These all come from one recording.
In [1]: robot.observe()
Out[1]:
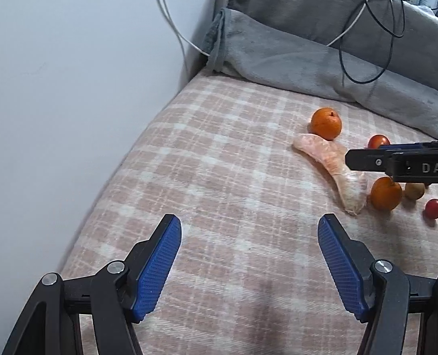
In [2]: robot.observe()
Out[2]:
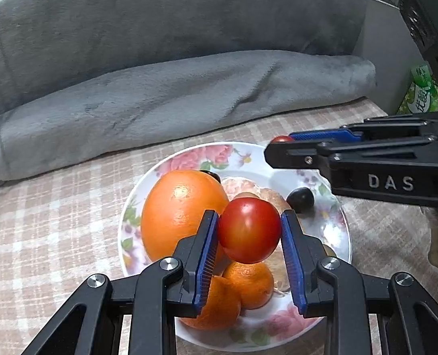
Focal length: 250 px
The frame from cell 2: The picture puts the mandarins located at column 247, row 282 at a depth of 15 centimeters.
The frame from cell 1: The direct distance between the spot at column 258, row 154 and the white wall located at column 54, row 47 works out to 21 centimeters.
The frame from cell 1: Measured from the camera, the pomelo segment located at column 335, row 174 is 23 centimeters away.
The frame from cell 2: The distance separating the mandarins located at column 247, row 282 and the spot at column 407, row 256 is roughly 17 centimeters.
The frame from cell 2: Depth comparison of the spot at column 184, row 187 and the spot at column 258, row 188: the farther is the spot at column 258, row 188.
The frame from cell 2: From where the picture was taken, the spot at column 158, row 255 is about 15 centimeters away.
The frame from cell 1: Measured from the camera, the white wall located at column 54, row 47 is 11 centimeters away.
